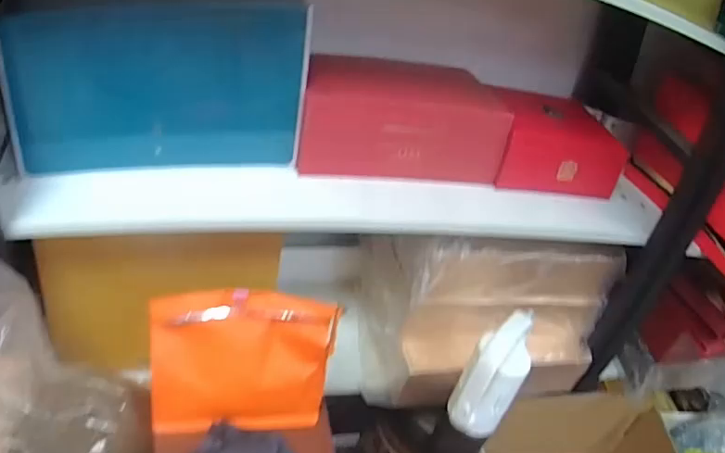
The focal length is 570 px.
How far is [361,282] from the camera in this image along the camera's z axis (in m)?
0.992

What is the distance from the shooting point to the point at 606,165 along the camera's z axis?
84.7 centimetres

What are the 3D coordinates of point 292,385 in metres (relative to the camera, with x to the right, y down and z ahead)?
(-0.074, 0.173, 0.605)

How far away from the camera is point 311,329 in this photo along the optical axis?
1.944ft

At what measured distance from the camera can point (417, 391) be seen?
2.808ft

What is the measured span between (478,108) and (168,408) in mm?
546

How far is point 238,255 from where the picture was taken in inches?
29.34

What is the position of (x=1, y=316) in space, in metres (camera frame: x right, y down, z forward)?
(-0.399, 0.094, 0.536)

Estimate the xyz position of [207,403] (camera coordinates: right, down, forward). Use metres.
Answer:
(-0.166, 0.193, 0.583)

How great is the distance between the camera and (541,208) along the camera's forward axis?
0.812 metres

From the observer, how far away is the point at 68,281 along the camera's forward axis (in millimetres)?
701

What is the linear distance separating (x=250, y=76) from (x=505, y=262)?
0.428 meters

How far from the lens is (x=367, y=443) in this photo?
4.198 feet

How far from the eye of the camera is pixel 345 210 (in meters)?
0.718
